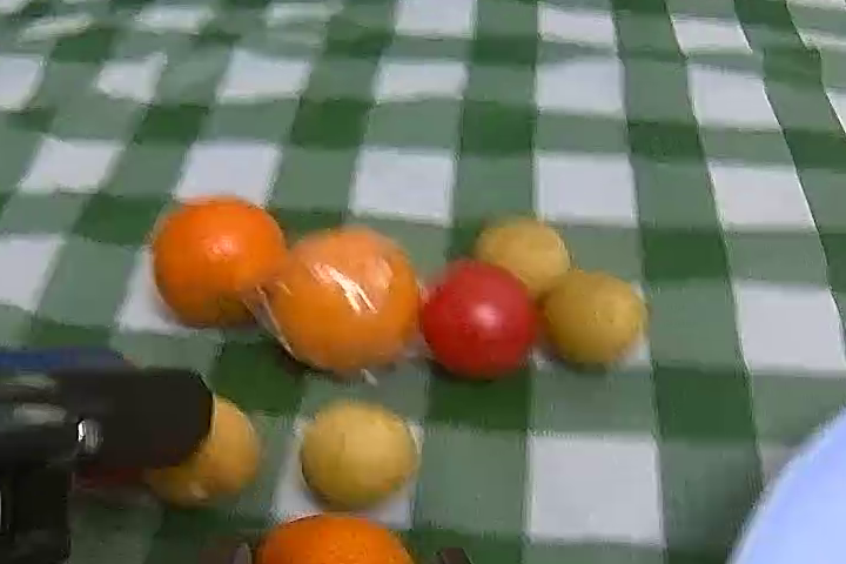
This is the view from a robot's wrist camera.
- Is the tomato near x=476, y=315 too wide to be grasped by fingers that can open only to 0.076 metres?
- no
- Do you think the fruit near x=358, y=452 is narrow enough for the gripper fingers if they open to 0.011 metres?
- no
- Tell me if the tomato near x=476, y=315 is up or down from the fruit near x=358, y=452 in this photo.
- up
